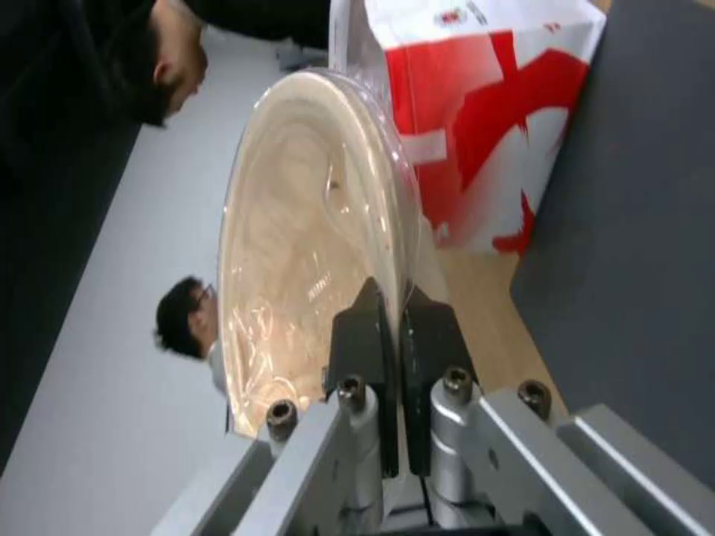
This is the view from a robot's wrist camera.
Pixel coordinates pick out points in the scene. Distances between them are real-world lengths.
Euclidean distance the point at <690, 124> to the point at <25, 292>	434 cm.
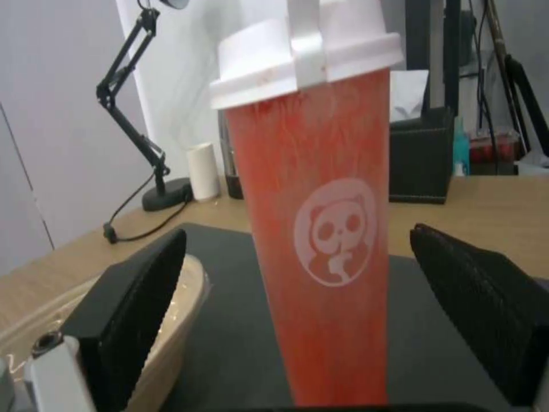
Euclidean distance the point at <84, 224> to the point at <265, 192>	115 cm.
